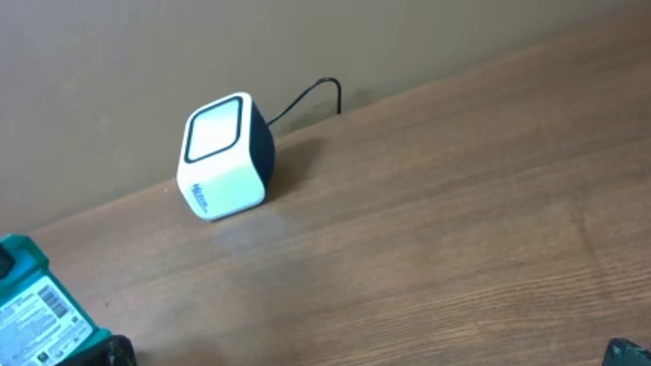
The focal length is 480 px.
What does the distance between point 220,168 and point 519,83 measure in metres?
0.323

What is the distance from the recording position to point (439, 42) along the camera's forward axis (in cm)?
58.9

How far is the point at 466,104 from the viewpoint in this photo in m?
0.501

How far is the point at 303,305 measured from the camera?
0.364 meters

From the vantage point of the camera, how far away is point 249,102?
1.801ft

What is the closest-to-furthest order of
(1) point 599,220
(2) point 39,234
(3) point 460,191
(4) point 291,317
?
(1) point 599,220, (4) point 291,317, (3) point 460,191, (2) point 39,234

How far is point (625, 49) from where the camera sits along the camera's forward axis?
0.446 m

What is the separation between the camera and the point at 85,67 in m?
0.659

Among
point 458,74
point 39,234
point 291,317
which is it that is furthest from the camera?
point 39,234

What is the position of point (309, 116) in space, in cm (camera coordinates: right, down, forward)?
(-2.0, -9.1, 66.3)

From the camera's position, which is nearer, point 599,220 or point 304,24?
point 599,220

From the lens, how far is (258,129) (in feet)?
1.795

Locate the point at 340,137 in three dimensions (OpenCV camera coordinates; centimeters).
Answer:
(1.9, -5.5, 57.3)

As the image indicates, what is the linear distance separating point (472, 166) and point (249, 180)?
0.228m

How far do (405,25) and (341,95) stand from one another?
123 millimetres

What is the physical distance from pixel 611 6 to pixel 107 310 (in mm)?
649

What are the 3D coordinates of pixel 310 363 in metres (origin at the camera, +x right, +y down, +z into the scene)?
(-0.009, 0.118, 0.315)

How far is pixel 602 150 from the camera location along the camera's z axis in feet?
1.139

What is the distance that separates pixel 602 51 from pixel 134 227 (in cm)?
57.7

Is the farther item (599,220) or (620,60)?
(620,60)

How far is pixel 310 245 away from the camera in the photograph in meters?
0.422

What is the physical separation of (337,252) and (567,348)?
0.648 feet

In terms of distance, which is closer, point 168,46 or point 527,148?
point 527,148
